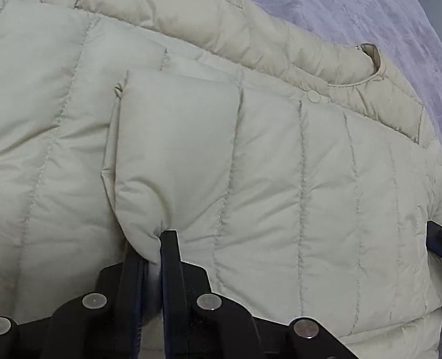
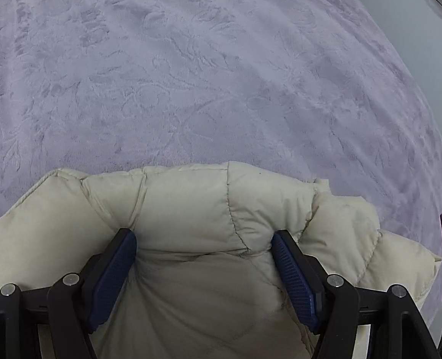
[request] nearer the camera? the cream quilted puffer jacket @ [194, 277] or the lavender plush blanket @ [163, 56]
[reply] The cream quilted puffer jacket
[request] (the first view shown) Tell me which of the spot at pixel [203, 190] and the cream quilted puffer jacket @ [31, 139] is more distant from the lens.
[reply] The spot at pixel [203, 190]
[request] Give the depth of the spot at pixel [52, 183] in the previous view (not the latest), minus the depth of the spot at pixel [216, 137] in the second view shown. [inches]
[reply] -1.5 inches
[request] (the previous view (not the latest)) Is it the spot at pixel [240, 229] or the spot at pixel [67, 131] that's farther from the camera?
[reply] The spot at pixel [240, 229]
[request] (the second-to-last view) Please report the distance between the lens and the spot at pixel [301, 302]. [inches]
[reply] Approximately 5.4 inches
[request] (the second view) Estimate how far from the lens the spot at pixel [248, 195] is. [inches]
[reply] Approximately 4.6 inches
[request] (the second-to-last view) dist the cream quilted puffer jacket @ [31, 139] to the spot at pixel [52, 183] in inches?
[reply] Approximately 0.8 inches
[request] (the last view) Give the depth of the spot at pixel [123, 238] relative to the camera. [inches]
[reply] Approximately 4.0 inches
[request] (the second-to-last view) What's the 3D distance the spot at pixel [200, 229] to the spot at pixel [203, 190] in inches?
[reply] Approximately 0.6 inches
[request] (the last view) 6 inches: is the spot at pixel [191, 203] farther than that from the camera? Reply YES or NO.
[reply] NO
